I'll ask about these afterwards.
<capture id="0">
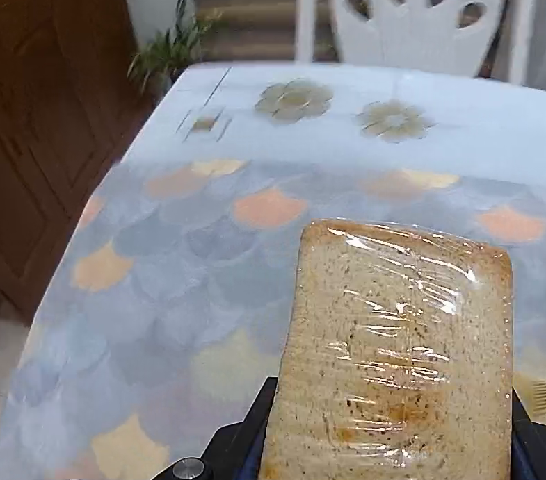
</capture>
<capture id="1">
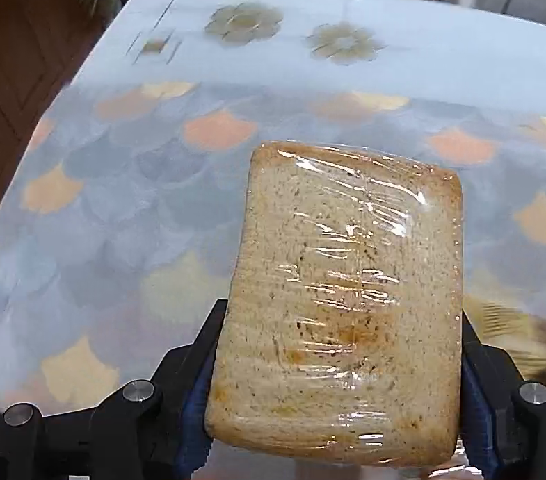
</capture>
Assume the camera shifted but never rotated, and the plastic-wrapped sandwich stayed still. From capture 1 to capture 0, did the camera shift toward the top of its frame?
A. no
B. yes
B.
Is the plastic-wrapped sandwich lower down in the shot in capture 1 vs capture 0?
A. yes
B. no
B.
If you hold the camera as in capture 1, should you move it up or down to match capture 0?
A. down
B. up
B.
